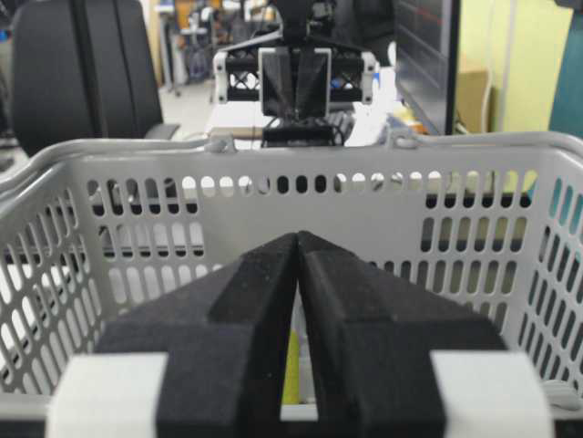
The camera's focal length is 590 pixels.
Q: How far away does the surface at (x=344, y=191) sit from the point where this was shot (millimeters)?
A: Approximately 486 mm.
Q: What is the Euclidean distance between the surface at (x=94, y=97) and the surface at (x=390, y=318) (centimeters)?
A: Around 93.9 cm, point to point.
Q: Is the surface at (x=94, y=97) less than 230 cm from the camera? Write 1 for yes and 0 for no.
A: 1
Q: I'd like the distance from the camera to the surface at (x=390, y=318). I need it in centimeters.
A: About 8.9 cm from the camera.
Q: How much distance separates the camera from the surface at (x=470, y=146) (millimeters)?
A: 467 mm, roughly.
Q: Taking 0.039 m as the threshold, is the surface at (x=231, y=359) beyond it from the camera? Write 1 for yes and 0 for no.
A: 1
